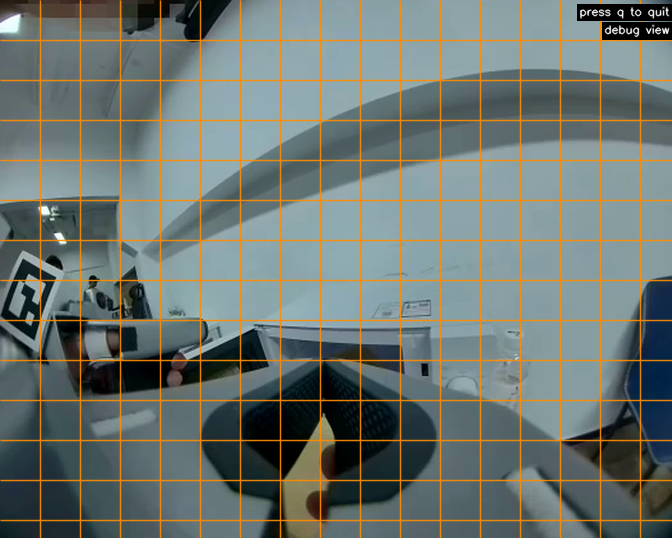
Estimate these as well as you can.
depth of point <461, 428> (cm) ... 4.5
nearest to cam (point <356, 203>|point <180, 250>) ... point <356, 203>
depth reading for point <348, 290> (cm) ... 53.0
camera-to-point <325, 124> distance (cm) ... 50.4
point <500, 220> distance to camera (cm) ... 46.4
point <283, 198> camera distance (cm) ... 78.7
